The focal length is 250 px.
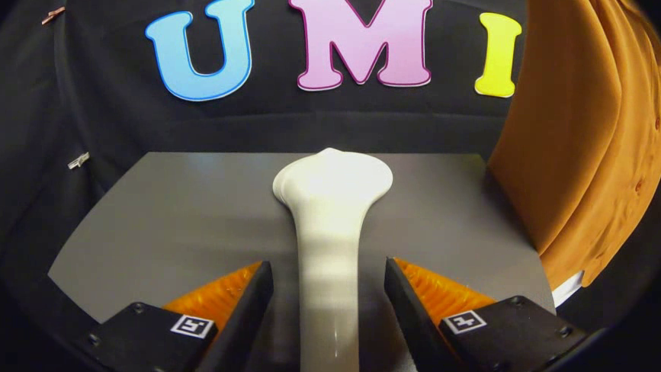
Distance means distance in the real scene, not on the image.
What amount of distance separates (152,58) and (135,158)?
44.2 cm

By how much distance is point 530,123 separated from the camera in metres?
0.167

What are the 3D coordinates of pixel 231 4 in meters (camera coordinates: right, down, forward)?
(-0.257, -0.524, 0.432)

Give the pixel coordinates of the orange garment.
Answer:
(589, 128)

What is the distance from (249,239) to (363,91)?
0.562m

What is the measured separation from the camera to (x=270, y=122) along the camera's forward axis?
2.252ft

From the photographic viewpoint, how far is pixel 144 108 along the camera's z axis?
1.982ft

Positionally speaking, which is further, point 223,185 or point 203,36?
point 203,36

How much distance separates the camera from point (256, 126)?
0.692 metres

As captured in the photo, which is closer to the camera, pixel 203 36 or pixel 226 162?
pixel 226 162

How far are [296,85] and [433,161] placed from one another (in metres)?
0.477

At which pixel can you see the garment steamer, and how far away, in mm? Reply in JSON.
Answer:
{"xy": [328, 258], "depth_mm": 170}

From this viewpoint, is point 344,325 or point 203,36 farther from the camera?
point 203,36

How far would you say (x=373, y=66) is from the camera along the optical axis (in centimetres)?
58.2

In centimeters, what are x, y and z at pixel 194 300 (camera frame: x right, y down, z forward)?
(-6.6, 6.7, 9.7)

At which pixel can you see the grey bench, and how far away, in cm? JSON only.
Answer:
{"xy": [170, 219], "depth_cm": 25.2}

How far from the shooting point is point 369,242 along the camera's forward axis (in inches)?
8.81

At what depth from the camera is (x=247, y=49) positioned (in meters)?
0.533

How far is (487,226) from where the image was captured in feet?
0.710

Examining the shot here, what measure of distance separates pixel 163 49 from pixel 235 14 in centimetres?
24.8
